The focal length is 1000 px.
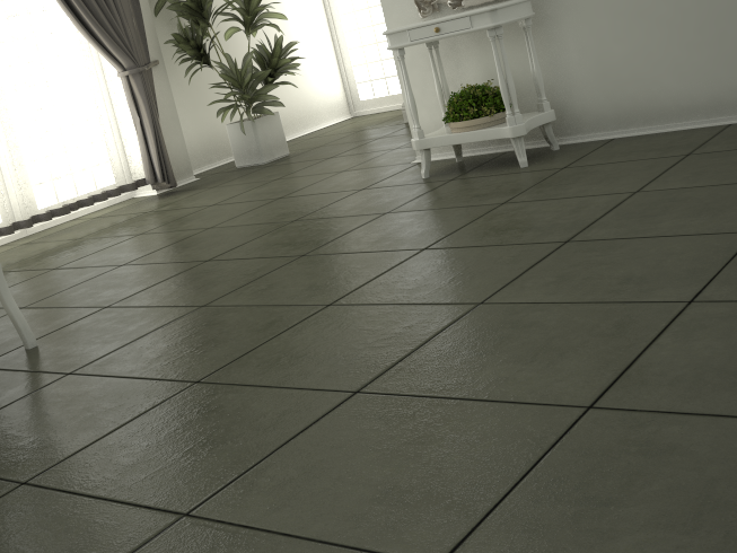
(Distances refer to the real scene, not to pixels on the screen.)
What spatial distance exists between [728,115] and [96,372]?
126 inches

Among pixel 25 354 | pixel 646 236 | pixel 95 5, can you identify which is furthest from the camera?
pixel 95 5

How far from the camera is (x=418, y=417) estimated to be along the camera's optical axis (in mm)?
2270

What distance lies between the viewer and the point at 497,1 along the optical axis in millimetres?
5232

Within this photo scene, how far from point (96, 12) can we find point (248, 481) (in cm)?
524

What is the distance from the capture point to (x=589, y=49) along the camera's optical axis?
5.03 meters

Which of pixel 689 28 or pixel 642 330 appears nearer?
pixel 642 330

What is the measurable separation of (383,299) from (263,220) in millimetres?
2064

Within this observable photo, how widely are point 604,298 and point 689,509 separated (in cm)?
113

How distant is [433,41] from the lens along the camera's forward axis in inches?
194

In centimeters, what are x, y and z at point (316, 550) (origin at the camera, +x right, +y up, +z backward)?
(-9, -47, -181)

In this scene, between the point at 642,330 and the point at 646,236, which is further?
the point at 646,236

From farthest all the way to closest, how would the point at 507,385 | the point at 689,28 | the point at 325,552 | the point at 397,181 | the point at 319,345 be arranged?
1. the point at 397,181
2. the point at 689,28
3. the point at 319,345
4. the point at 507,385
5. the point at 325,552

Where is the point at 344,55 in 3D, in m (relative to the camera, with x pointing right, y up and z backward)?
(-0.23, 2.13, -9.49)

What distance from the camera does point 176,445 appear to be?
2.44 meters

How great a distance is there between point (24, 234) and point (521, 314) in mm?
4888

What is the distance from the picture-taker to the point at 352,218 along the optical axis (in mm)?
4667

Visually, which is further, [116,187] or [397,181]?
[116,187]

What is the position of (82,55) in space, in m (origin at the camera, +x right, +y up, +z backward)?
(-2.00, 1.53, -6.76)

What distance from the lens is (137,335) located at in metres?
3.51

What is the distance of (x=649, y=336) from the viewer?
2.41m

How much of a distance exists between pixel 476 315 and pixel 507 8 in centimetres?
241

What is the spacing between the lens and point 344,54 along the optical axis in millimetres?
9492
